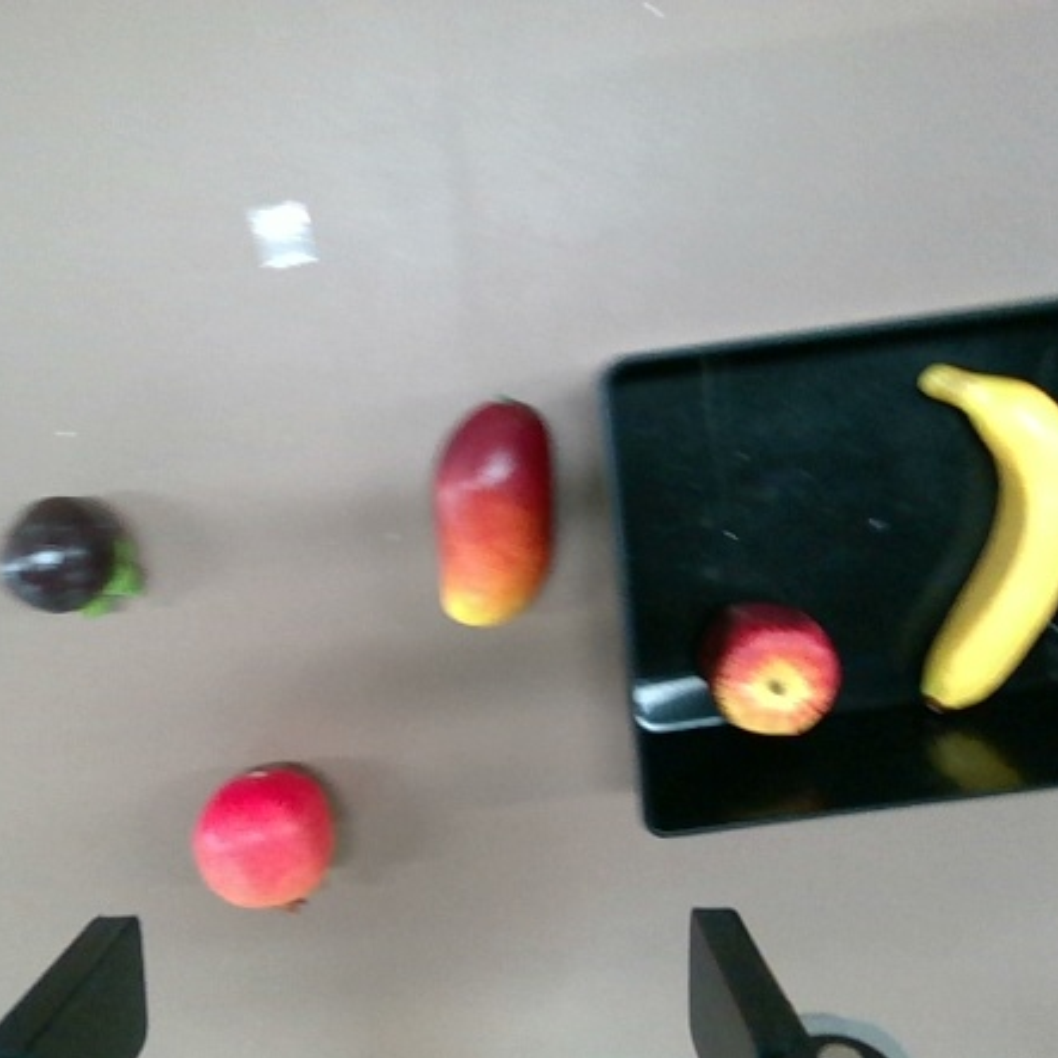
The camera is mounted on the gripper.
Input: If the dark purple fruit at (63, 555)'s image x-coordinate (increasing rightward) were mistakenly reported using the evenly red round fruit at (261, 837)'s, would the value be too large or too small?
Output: Too large
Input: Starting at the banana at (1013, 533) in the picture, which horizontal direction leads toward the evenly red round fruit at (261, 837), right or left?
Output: Left
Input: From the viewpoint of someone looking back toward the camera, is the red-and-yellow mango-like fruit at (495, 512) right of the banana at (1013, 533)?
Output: Yes
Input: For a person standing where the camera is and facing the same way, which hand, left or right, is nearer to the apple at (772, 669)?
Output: Right
